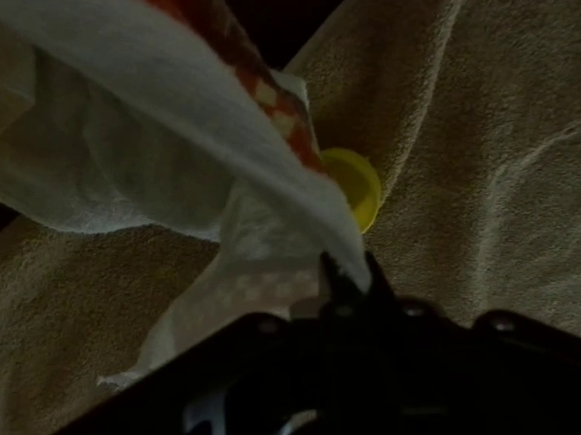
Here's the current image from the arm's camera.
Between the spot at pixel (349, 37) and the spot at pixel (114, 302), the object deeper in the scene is the spot at pixel (114, 302).
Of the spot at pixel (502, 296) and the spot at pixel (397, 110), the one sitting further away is the spot at pixel (502, 296).
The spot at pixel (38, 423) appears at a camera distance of 46.5 centimeters.
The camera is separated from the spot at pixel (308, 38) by 31.2 centimeters.
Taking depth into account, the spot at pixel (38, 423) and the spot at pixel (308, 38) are 39.7 centimeters apart.
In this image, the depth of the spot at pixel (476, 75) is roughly 34.9 centimeters.
